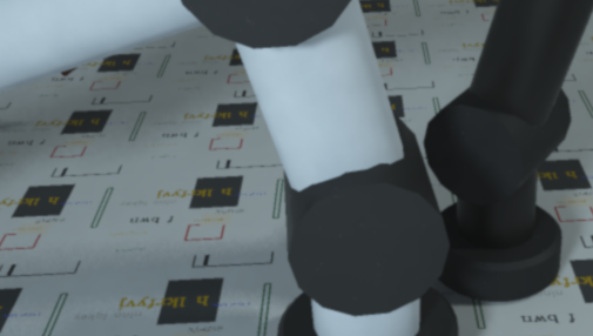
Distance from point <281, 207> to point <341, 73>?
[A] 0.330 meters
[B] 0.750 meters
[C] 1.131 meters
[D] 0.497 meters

A

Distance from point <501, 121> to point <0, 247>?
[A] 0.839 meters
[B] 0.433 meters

B

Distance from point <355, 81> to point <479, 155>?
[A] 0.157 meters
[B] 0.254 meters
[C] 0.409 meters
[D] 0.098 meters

A

